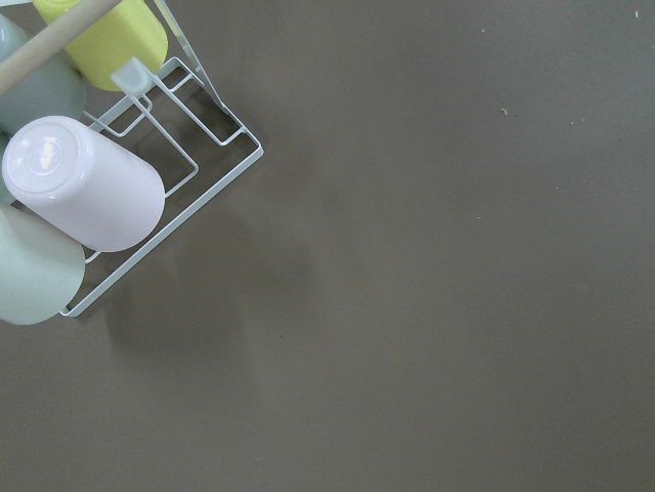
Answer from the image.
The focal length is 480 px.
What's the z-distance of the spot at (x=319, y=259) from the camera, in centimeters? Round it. 42
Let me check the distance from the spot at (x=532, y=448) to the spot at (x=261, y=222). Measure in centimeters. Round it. 29
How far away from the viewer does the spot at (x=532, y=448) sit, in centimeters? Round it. 37
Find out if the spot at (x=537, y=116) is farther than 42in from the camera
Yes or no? No.
